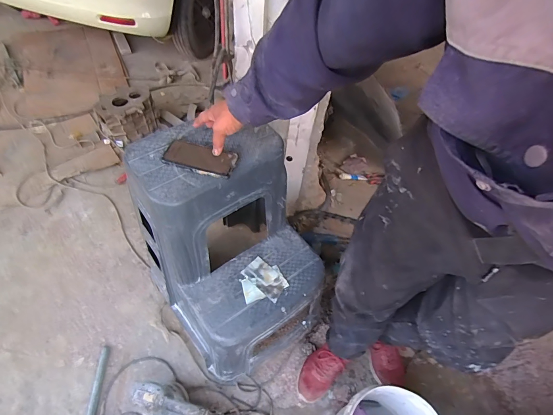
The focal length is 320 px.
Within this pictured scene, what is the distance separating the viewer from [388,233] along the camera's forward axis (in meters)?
0.596

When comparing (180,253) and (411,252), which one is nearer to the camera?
(411,252)

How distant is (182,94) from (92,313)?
4.394 feet

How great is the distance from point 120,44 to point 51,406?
2.029 metres

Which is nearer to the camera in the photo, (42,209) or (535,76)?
(535,76)

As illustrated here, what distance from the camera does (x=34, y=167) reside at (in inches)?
59.33

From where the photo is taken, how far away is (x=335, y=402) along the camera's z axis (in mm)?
1009

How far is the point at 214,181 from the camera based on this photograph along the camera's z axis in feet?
2.241

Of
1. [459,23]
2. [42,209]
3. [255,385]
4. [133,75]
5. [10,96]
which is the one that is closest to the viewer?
[459,23]

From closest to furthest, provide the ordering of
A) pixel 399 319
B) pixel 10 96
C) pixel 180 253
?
1. pixel 180 253
2. pixel 399 319
3. pixel 10 96

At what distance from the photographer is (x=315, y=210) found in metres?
1.429

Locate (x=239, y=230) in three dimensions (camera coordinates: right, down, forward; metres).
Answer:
(-0.159, 0.102, 1.346)

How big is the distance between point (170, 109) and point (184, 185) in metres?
1.317

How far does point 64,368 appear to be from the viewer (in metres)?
0.987

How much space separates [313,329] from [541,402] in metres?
0.787

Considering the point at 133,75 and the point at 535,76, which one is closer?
the point at 535,76

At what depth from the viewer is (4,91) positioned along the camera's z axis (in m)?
1.801

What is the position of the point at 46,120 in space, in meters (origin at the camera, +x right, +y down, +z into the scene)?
(-1.261, -0.474, 1.710)

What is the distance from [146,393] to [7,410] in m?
0.522

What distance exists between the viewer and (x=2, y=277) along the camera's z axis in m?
1.168

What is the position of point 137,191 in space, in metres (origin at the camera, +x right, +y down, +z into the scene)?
(-0.309, -0.035, 0.695)

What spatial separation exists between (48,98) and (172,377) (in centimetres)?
164.7

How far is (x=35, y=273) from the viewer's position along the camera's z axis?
1.190 meters
